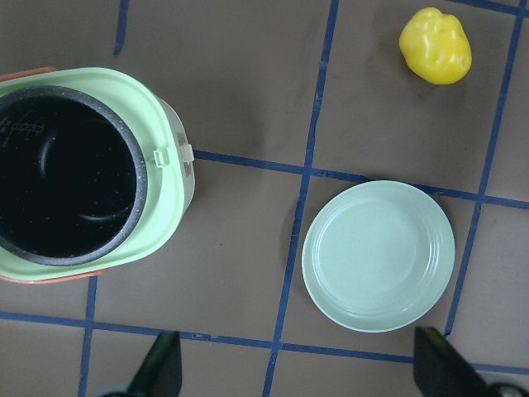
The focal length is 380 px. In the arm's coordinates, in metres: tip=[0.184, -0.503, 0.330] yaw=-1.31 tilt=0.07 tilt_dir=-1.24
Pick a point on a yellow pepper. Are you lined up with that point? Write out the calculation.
Yellow pepper: at (436, 45)
Going straight down, the gripper lands at: (258, 220)
Offset right in the image ≈ 0.206 m
Offset up in the image ≈ 0.207 m
Image right, in the arm's axes = (cos(yaw), sin(yaw)) = (cos(-1.31), sin(-1.31)) = (0.258, -0.966)
Image up, in the arm's axes = (-sin(yaw), cos(yaw)) = (0.966, 0.258)
Move = offset right × image right + offset up × image up = 0.206 × (0.258, -0.966) + 0.207 × (0.966, 0.258) = (0.253, -0.146) m
New position = tip + move = (0.184, -0.503) + (0.253, -0.146) = (0.437, -0.649) m
Length of the move = √(0.253² + (-0.146)²) = 0.292 m
Lined up (within 0.02 m)? 0.292 ≥ 0.02, so no
